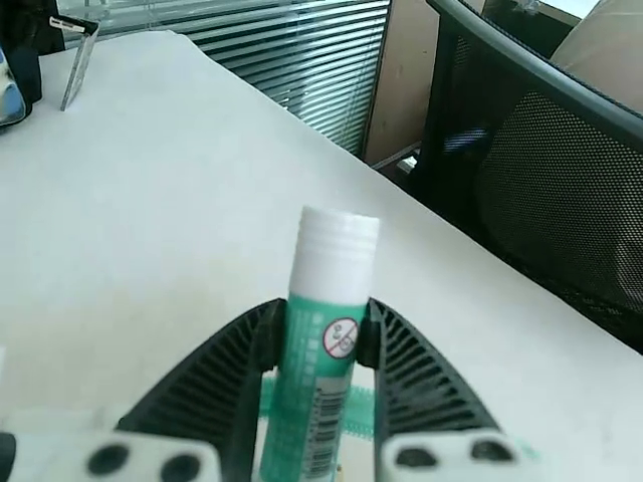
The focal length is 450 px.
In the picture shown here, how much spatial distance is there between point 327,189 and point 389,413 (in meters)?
0.42

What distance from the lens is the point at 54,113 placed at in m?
0.48

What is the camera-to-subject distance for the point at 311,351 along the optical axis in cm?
12.7

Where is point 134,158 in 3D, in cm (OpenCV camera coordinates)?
(-20.2, -8.5, 46.5)

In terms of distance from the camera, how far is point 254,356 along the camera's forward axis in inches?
4.18

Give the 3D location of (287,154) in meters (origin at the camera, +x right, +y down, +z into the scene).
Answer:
(-0.050, -0.100, 0.520)

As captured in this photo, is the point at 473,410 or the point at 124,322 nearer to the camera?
the point at 473,410

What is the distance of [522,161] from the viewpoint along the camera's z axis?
21.71 inches

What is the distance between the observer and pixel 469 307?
42.9 cm

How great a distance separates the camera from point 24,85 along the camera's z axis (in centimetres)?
44.3

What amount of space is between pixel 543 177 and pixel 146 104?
1.539 feet

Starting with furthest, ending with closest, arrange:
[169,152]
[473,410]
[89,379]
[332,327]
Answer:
[169,152] > [89,379] > [332,327] > [473,410]

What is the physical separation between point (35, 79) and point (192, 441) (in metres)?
0.51

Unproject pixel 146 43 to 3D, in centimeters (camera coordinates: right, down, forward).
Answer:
(-24.8, -26.5, 60.8)

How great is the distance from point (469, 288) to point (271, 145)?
271 mm

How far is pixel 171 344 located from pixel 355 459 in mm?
158

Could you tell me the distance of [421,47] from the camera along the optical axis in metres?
1.34

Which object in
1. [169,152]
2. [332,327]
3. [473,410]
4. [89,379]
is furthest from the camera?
[169,152]

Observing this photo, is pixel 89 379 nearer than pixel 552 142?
Yes

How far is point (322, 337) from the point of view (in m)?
0.13

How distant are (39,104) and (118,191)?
158mm

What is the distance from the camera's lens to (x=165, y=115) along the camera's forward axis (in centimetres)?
51.8

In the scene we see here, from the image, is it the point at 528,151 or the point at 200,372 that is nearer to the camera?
the point at 200,372
